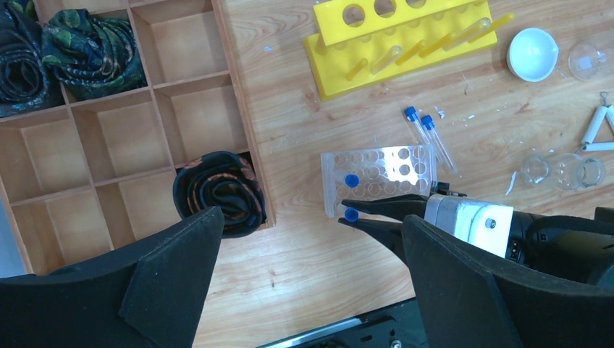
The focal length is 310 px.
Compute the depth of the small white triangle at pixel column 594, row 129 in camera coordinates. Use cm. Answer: 41.5
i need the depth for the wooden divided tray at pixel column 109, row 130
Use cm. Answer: 36.0
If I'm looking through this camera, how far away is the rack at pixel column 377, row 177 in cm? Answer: 37.1
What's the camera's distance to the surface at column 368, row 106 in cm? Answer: 39.2
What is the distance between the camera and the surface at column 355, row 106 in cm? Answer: 39.0
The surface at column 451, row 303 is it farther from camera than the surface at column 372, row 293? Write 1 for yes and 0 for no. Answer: 0
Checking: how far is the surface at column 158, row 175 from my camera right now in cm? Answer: 37.1
